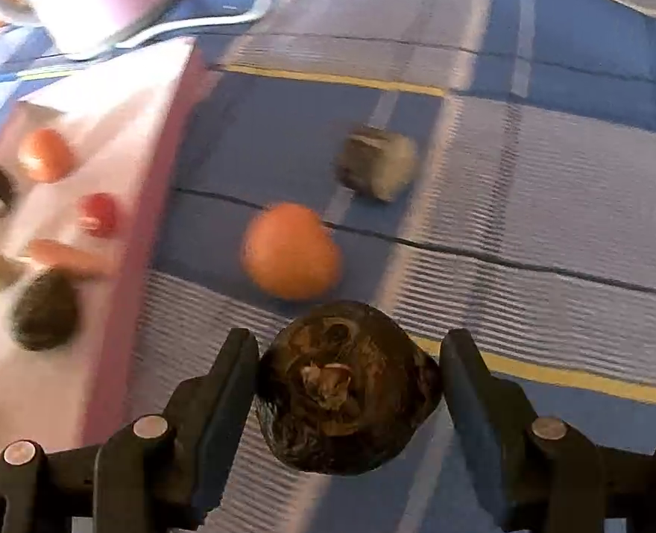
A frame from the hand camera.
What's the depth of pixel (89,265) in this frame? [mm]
about 215 mm
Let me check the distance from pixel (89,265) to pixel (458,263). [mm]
about 181 mm
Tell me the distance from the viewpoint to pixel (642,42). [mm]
about 217 mm
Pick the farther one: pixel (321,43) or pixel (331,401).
pixel (321,43)
